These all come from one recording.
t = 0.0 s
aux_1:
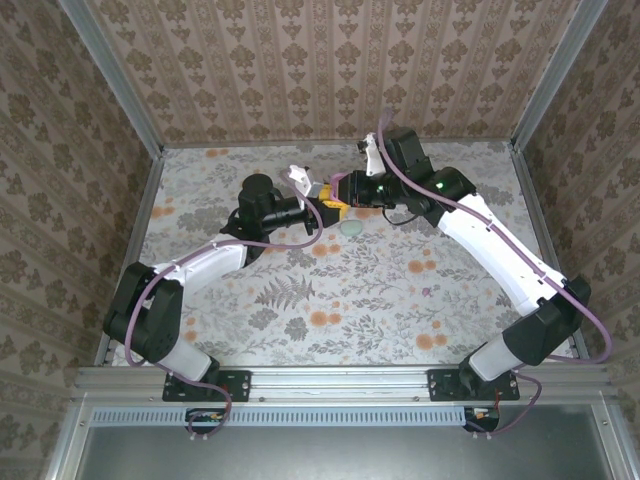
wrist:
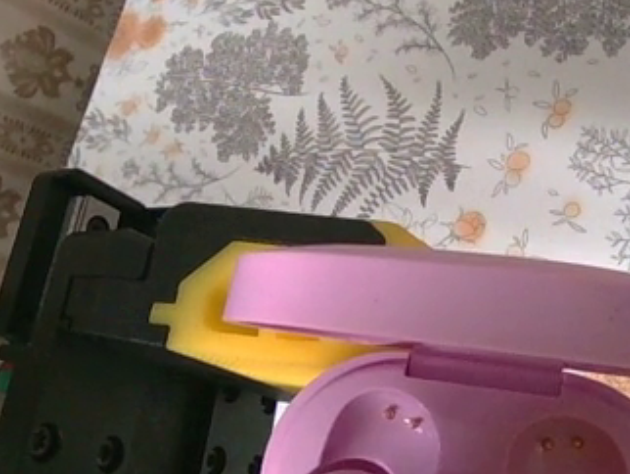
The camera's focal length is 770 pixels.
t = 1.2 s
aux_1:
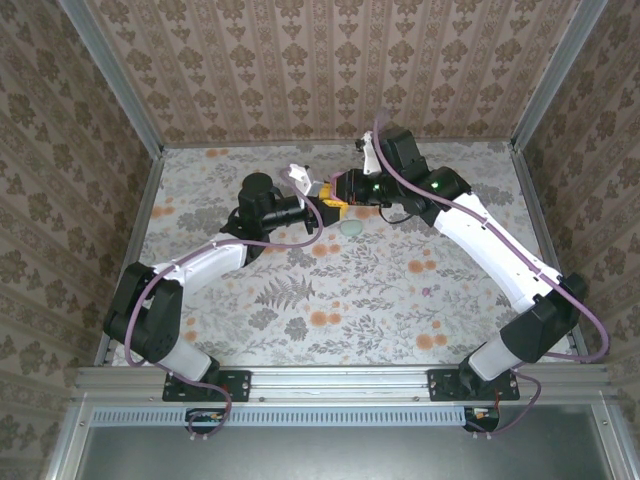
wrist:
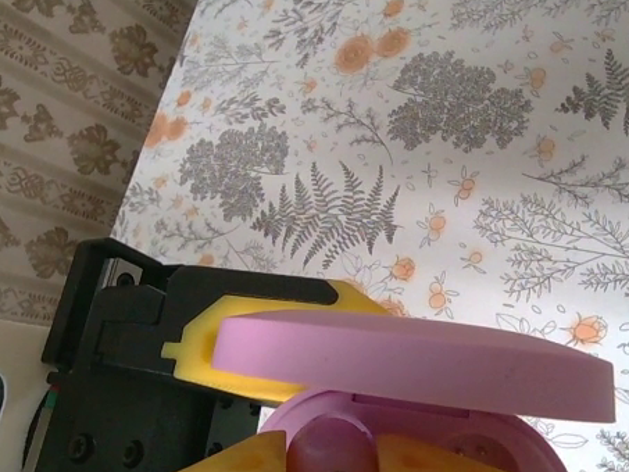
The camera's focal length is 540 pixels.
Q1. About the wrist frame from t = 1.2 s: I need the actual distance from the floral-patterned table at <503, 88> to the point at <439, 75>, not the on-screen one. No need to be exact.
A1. about 59 mm

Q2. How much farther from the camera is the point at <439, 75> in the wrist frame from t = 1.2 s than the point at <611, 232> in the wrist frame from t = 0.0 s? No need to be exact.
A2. 80 mm

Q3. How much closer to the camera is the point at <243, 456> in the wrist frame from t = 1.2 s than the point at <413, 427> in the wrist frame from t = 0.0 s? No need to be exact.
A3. 25 mm

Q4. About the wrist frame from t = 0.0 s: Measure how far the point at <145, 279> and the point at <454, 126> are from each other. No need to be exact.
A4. about 342 mm

